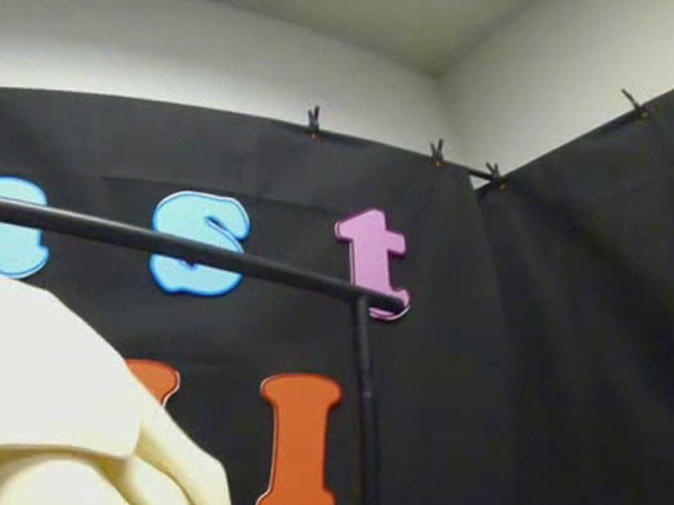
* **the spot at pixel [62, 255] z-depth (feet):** 3.0
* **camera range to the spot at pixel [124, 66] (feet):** 5.3
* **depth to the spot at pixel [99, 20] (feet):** 5.4
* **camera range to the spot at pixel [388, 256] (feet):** 4.2
